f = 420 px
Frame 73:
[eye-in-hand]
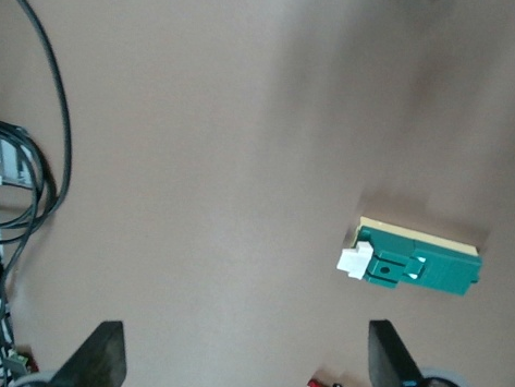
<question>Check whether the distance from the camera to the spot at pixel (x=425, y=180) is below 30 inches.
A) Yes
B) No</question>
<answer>A)</answer>
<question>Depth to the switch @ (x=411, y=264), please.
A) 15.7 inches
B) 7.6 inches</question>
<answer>A)</answer>
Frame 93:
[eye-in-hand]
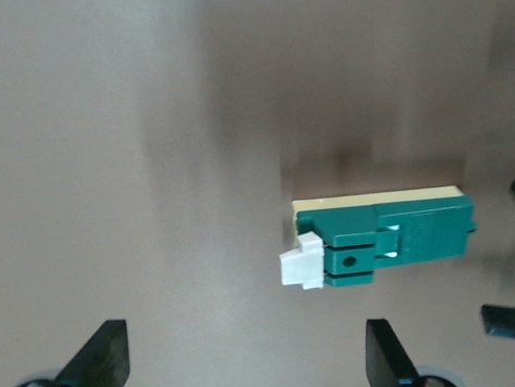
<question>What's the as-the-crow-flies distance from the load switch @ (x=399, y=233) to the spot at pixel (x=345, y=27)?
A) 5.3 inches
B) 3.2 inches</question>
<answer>A)</answer>
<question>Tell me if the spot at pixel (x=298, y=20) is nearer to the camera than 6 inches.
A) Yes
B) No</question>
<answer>B)</answer>
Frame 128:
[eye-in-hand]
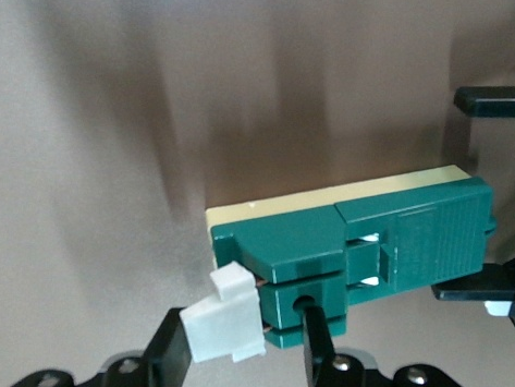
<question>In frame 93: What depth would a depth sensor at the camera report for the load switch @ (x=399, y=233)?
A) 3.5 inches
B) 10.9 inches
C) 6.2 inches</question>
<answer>B)</answer>
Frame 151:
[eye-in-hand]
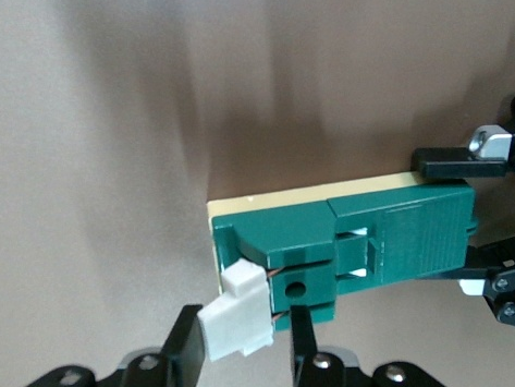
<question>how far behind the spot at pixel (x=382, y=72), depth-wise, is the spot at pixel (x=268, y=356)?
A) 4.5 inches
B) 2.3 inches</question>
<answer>B)</answer>
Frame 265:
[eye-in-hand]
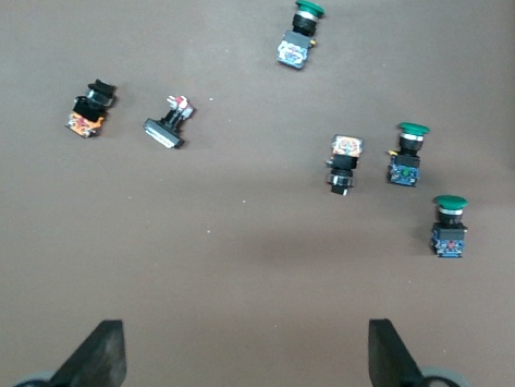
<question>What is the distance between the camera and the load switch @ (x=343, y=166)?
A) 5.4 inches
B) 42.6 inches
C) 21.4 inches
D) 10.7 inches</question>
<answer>C)</answer>
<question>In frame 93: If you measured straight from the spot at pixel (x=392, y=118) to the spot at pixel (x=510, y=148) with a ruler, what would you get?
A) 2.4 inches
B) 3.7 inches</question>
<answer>B)</answer>
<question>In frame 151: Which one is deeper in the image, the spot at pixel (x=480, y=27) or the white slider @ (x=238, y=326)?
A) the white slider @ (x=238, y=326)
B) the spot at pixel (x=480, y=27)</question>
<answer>B)</answer>
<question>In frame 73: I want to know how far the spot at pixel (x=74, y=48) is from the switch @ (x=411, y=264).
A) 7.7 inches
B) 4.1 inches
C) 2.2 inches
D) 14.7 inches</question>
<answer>D)</answer>
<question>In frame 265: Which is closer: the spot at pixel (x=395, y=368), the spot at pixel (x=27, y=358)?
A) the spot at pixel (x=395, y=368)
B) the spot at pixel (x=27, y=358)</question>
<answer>A)</answer>
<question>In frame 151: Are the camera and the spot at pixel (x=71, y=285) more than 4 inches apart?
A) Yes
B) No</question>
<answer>A)</answer>
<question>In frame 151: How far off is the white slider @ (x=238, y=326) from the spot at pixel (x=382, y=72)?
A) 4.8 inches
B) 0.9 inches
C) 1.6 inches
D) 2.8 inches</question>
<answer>A)</answer>
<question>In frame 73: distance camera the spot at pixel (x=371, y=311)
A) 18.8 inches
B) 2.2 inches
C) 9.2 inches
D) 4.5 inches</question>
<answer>A)</answer>
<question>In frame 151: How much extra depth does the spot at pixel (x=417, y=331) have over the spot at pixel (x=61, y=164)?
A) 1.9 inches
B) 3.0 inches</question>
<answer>B)</answer>
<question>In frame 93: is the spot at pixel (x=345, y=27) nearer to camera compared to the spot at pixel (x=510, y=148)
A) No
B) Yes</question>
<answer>B)</answer>
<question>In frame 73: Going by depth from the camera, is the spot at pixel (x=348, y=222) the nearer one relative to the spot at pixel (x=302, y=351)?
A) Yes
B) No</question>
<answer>A)</answer>
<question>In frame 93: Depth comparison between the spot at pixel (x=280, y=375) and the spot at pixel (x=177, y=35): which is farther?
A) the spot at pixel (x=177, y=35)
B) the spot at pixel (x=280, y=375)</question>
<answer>B)</answer>
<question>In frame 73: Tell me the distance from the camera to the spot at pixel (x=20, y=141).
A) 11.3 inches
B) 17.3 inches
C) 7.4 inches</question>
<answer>B)</answer>
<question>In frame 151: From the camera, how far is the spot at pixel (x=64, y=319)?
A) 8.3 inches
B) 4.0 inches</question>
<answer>A)</answer>
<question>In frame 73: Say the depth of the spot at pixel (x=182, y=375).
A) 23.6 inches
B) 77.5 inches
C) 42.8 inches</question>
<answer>A)</answer>
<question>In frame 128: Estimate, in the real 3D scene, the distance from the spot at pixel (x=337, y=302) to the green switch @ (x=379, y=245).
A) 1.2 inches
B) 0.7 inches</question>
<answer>A)</answer>
